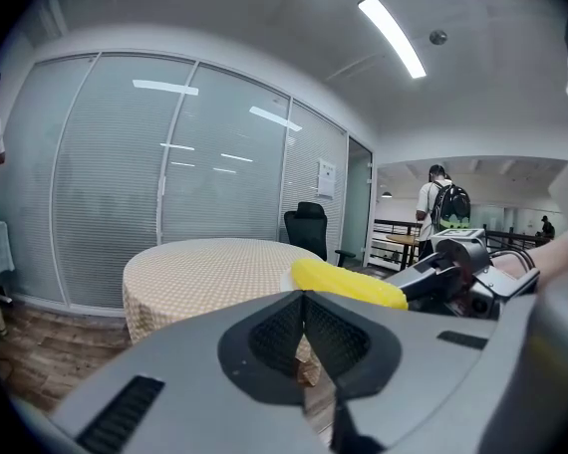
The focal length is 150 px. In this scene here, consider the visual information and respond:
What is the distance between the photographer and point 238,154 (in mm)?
1225

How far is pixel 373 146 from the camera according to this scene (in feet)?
7.676

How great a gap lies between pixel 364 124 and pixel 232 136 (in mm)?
2330

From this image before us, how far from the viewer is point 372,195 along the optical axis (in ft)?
8.339

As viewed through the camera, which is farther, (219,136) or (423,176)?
(423,176)

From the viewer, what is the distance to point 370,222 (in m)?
2.628

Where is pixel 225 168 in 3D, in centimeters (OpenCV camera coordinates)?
(-50.1, -49.0, 119.4)

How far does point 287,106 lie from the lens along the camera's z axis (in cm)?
136.0

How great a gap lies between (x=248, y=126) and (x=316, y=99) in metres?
1.072

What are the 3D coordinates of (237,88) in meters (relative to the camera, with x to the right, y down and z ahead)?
(-0.462, -1.283, 1.064)

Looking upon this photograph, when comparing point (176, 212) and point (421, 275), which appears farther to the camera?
point (176, 212)

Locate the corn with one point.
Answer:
(348, 283)

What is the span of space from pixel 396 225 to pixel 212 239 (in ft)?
9.964

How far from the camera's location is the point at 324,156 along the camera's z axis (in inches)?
68.53

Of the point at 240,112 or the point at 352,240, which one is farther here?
the point at 352,240

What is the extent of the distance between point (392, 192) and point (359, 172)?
3.754 feet

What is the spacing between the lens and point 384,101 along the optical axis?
2.042 metres

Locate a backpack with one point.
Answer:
[444, 208]

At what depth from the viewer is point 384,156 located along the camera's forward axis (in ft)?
7.726
